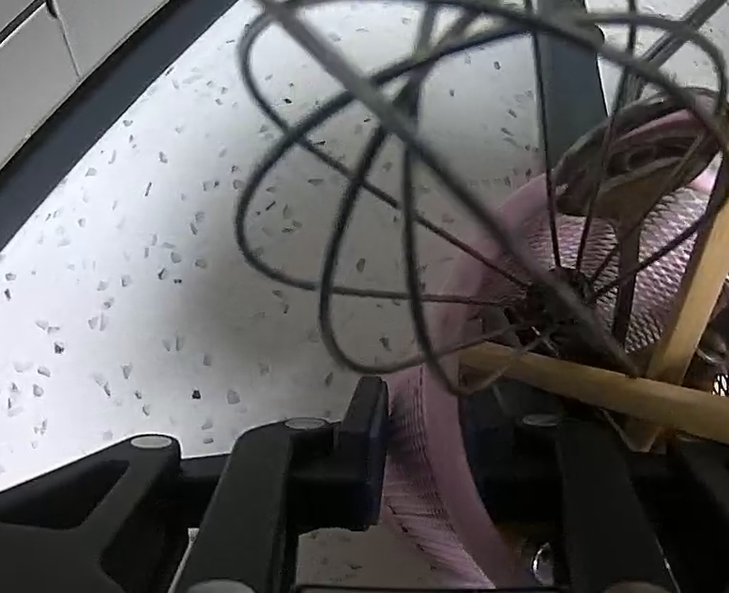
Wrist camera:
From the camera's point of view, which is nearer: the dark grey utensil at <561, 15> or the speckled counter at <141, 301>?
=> the speckled counter
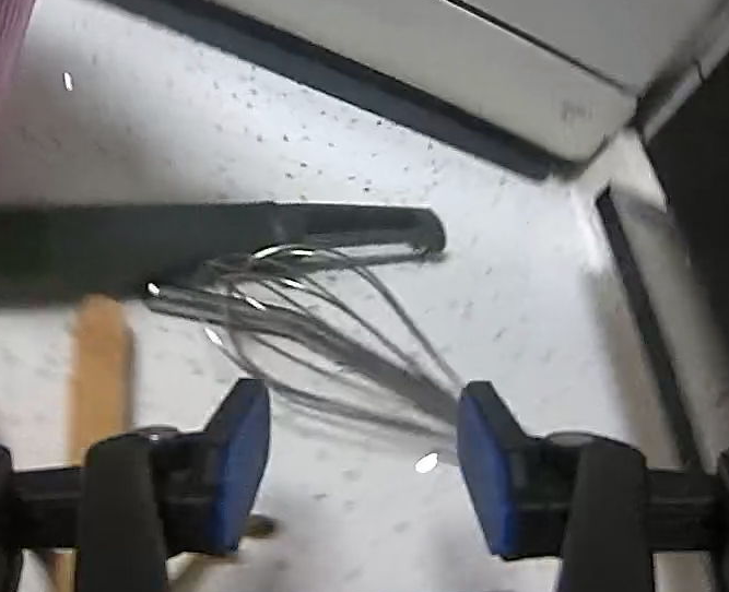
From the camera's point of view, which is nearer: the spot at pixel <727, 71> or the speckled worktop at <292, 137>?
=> the spot at pixel <727, 71>
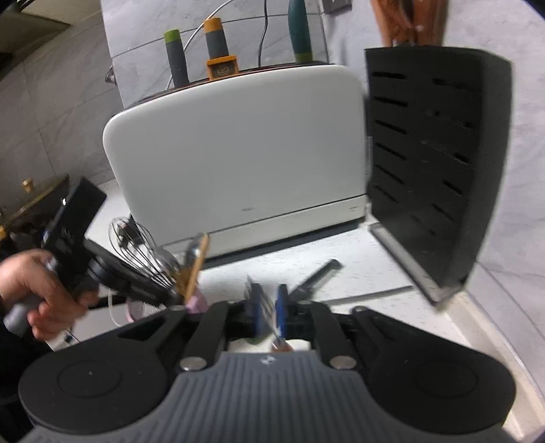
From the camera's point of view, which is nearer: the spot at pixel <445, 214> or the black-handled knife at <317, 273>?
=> the spot at pixel <445, 214>
